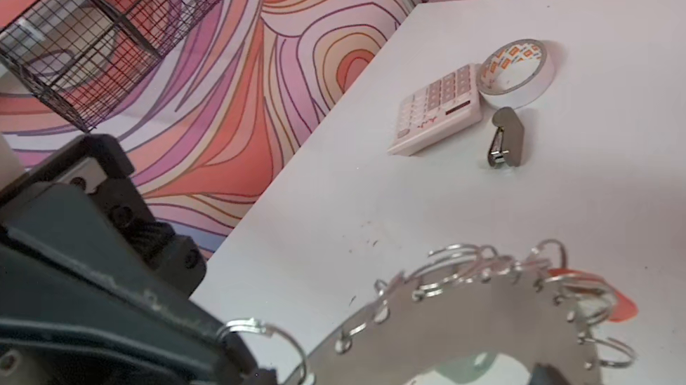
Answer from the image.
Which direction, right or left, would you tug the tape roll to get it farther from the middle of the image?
Right.
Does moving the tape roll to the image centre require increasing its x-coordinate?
No.
